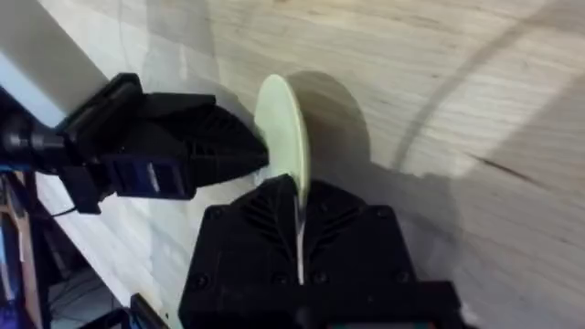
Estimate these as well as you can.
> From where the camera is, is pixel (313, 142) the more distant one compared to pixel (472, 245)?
Yep
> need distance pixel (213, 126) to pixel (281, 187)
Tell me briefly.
Straight line: 10.8cm.
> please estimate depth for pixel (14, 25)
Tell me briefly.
19.6cm or so.
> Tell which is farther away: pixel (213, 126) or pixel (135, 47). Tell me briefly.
It would be pixel (135, 47).
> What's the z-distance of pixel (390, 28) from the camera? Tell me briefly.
The camera is 19.2cm from pixel (390, 28).
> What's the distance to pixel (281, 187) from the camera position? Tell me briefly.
Roughly 16.7cm from the viewpoint.
